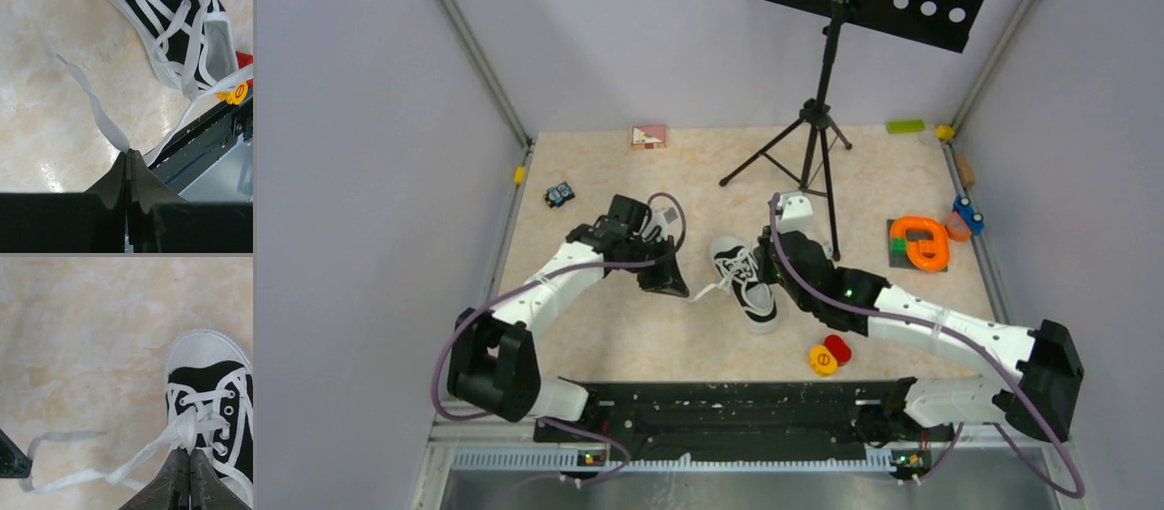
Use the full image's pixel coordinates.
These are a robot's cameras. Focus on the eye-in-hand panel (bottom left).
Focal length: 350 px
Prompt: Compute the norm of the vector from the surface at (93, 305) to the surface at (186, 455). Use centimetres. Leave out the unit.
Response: 35.2

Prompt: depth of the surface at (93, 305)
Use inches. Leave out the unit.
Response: 17.8

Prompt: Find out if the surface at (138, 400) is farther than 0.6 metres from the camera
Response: no

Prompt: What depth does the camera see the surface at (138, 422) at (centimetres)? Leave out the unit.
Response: 37.8

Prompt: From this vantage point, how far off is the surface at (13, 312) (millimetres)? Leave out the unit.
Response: 498

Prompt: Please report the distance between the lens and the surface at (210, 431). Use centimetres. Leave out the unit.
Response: 27.7

